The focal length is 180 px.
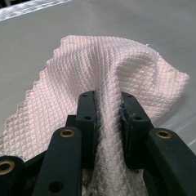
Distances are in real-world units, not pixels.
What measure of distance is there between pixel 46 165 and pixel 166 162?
0.038 m

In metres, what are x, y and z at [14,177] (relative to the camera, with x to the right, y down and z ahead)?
(-0.026, 0.025, 0.053)

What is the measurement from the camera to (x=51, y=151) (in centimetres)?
6.2

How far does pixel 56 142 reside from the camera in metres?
0.066

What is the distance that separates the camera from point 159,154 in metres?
0.063

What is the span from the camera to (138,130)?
78mm

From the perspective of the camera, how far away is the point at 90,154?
0.263 feet

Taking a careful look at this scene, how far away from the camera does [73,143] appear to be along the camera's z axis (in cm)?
6.6

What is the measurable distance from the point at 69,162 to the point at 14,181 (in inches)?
0.67

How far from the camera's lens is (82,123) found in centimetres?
7.8

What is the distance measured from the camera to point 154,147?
0.219ft

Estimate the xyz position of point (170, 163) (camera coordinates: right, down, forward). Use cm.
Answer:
(2.3, 2.1, 5.7)

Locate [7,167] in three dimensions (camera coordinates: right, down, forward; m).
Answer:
(-0.031, 0.024, 0.059)

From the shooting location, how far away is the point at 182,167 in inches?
2.19
